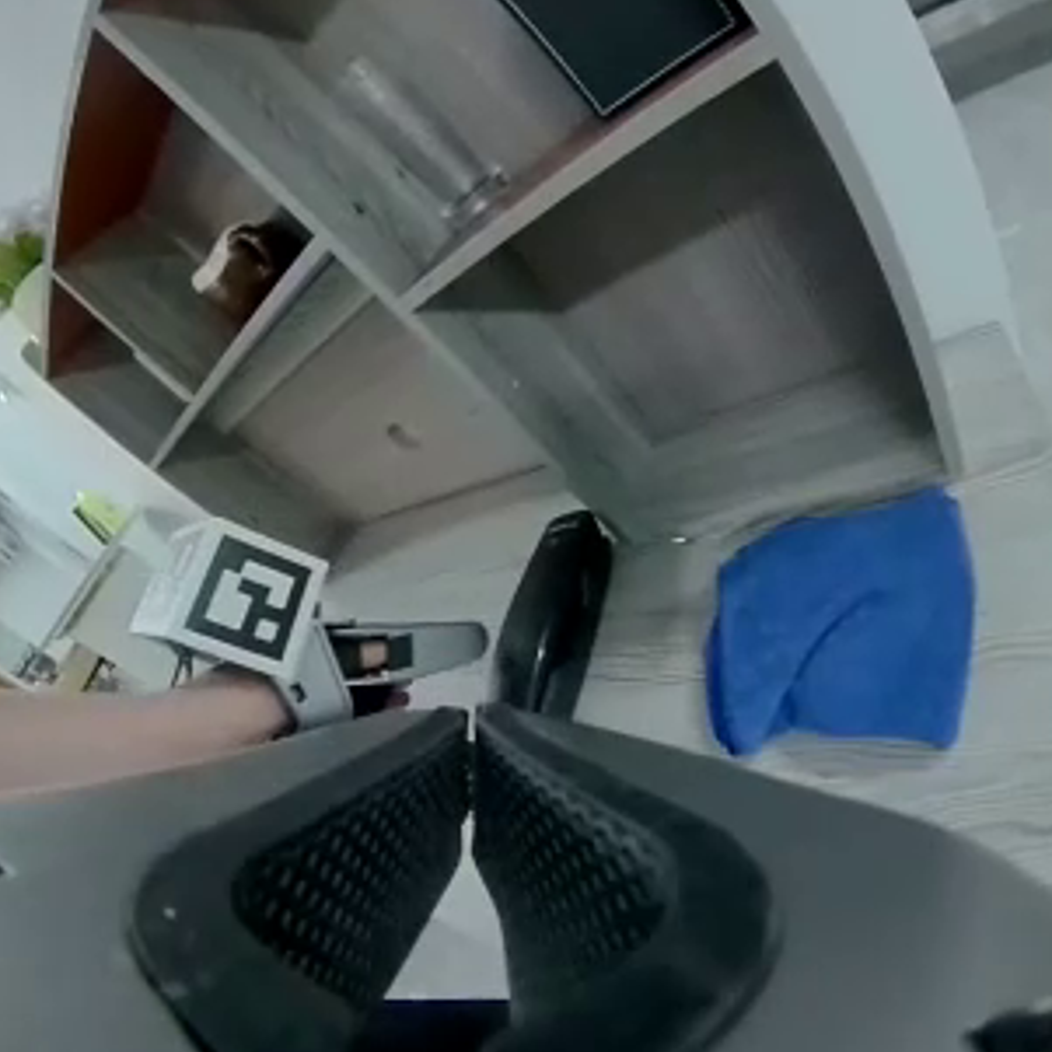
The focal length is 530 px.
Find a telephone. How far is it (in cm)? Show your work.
Pixel: (560, 606)
Edges: (512, 598), (599, 623)
Span in the image = sqrt((599 - 512)^2 + (623 - 598)^2) = 91 px
Physical span ≈ 7.0 cm
Depth = focal length * physical span / span in the image = 530 * 7.0 / 91 = 40.8 cm
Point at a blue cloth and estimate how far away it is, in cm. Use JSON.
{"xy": [844, 613], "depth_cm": 23.3}
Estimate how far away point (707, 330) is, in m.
0.414
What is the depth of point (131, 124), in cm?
36.3
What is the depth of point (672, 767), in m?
0.079
